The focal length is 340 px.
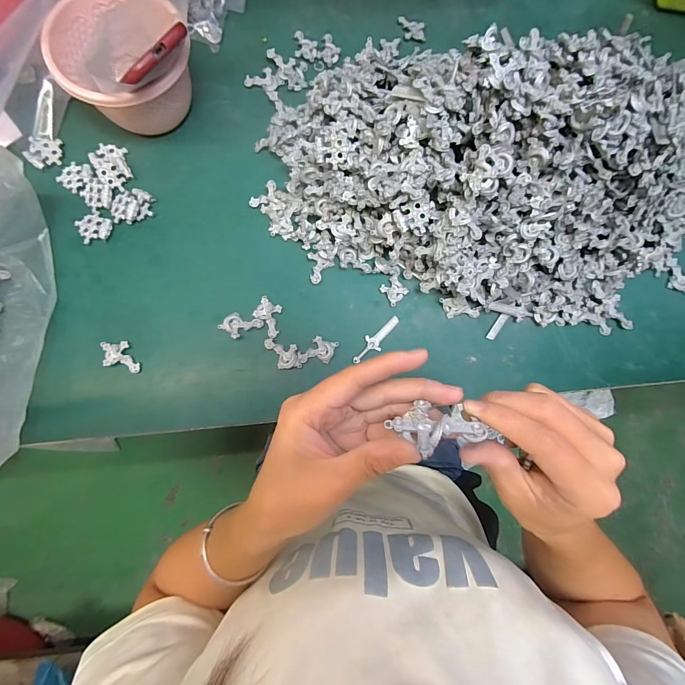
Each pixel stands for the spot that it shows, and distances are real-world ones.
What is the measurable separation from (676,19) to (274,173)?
664mm

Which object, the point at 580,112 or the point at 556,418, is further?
the point at 580,112

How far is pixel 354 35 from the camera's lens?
0.482m

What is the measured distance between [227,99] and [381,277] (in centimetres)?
32.4

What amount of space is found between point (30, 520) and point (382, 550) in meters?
1.267

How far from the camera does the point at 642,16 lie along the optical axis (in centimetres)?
52.5

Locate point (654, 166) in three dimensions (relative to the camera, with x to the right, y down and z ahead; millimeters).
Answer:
(326, -184, 355)

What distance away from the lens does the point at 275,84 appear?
1.523ft

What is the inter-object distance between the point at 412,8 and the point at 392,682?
74.7cm

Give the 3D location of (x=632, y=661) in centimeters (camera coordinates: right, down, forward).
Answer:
(19.2, 21.1, 22.5)

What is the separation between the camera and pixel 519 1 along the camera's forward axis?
51.5 cm

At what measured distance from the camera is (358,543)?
9.99 inches

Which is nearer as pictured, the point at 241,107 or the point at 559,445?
the point at 559,445

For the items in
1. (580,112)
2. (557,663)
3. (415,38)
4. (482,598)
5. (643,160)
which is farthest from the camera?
(415,38)

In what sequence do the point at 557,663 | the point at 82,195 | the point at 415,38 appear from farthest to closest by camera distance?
the point at 415,38, the point at 82,195, the point at 557,663

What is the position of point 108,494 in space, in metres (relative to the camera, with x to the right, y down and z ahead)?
(-0.713, 0.463, 1.038)

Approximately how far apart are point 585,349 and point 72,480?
132.8 centimetres

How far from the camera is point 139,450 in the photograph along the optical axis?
41.38 inches

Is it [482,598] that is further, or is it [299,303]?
[299,303]

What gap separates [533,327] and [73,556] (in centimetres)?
138.4

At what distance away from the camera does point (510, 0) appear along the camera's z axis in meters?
0.513

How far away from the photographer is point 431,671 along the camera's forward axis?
7.38 inches

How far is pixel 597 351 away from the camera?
1.409 feet
